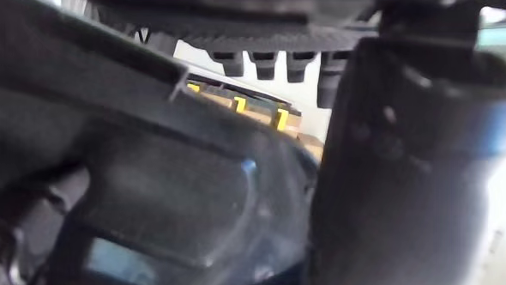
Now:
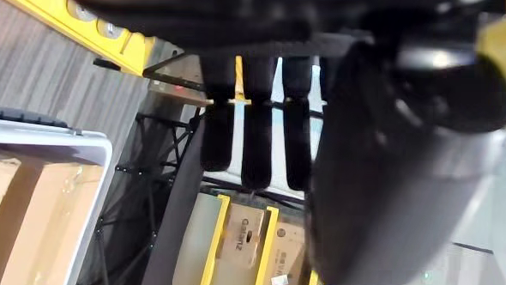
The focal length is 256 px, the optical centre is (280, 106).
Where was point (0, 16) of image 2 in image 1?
out of view
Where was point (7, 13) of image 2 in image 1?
out of view
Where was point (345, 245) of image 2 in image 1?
on the gripper
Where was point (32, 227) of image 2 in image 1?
out of view
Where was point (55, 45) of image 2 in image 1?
out of view
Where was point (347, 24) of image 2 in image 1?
on the gripper
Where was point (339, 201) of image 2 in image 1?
on the gripper
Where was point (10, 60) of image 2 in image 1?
out of view
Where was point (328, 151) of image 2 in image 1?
on the gripper
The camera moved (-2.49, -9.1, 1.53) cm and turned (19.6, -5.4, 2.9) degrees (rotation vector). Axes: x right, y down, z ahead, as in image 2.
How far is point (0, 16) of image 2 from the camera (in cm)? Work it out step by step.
Match in image 1: out of view, so can't triangulate
Depth ≈ 70.5 cm
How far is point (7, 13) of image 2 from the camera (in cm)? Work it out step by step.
Match in image 1: out of view, so can't triangulate
Depth ≈ 72.0 cm
